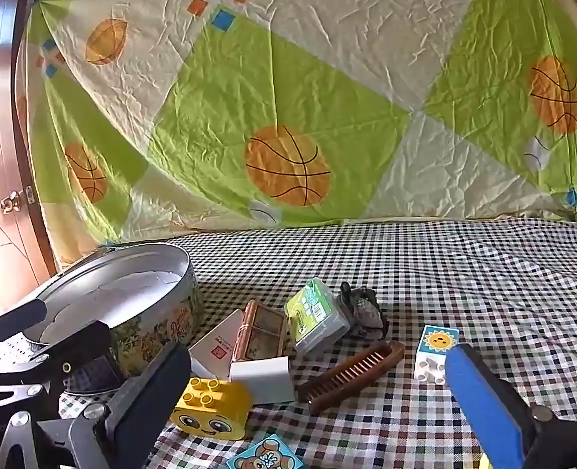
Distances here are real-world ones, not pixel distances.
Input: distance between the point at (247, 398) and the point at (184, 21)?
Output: about 25.2 inches
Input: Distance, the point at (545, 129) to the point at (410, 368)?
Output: about 20.7 inches
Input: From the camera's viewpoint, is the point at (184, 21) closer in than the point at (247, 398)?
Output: no
